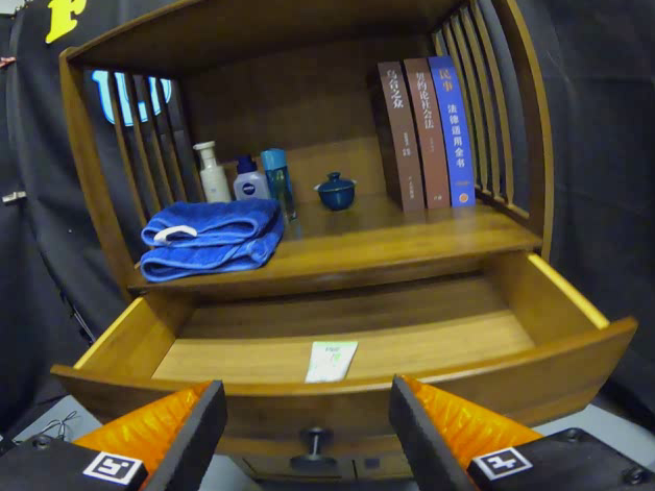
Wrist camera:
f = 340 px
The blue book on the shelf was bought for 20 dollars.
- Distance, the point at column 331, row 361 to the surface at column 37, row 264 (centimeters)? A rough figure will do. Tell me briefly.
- 126 centimetres
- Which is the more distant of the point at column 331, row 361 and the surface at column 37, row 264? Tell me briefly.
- That would be the surface at column 37, row 264.
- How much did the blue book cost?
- 20 dollars
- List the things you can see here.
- I can see a wooden cabinet with an open drawer, a blue towel, bottles, a small lidded blue pot, three books, a pale piece of paper and two gripper fingers.
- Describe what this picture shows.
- A robot gripper with orange pads faces a wooden cabinet with an open drawer, with a towel, bottles, a small lidded pot and books on the shelf above it.
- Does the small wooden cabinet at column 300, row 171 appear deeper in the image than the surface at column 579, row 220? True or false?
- False.
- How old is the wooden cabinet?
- The photo can't tell us how old the cabinet is.
